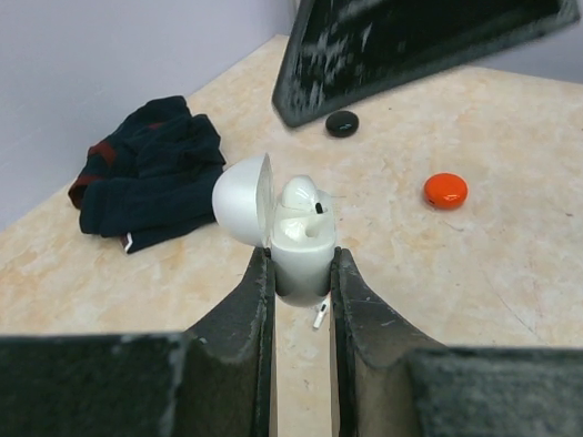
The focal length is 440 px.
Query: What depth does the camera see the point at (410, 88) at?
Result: Roughly 68cm.
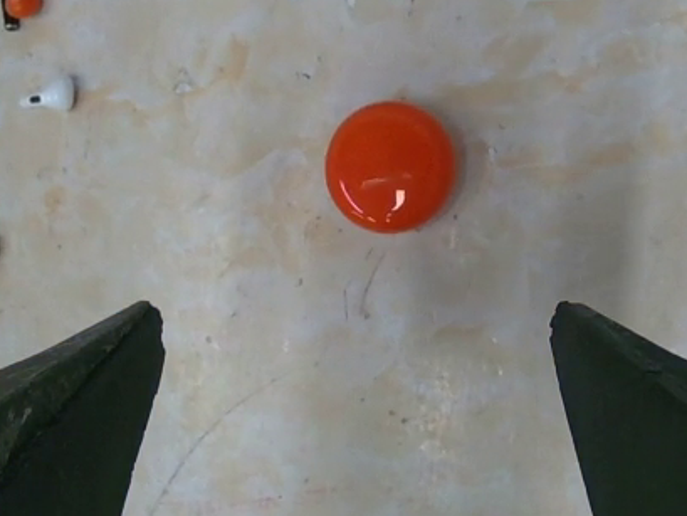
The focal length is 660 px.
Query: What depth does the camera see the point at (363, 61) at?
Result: Roughly 26cm.
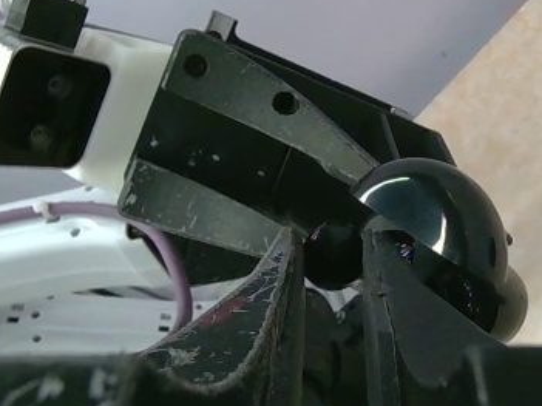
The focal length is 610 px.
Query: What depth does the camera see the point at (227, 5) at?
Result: Roughly 65cm.
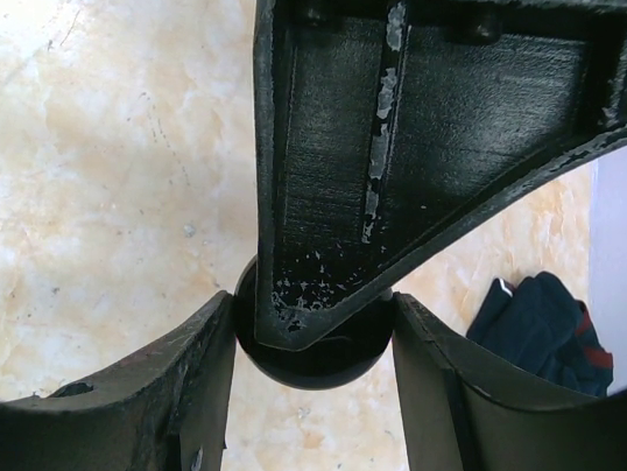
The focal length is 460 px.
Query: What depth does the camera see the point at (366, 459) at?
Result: Roughly 40cm.
